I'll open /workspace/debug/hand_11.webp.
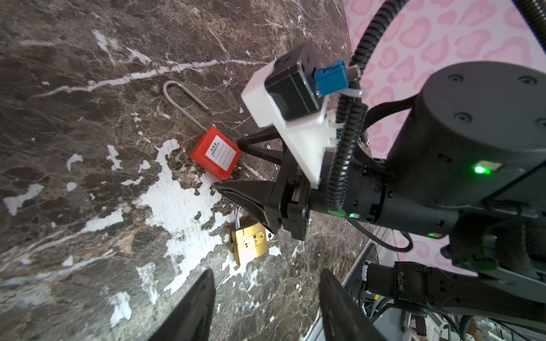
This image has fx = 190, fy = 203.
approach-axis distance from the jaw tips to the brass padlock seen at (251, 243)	111 mm
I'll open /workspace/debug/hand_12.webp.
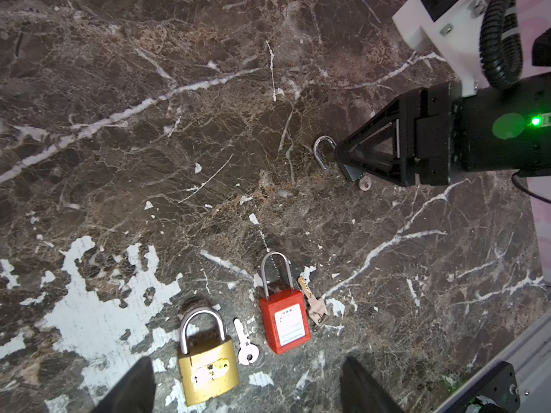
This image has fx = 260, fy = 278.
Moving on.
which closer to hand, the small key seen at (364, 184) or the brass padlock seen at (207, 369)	The brass padlock
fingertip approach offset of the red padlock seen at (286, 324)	115 mm
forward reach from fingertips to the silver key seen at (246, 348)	111 mm
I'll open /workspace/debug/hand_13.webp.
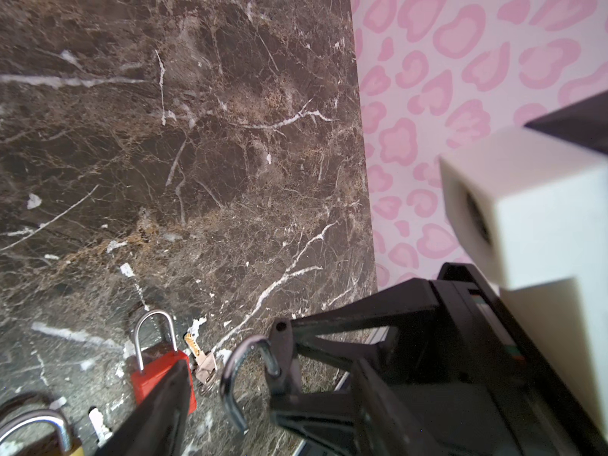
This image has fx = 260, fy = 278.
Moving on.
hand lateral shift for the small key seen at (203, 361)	Left by 58 mm
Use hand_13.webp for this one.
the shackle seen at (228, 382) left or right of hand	Left
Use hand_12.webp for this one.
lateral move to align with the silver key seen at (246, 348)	Right by 4 mm
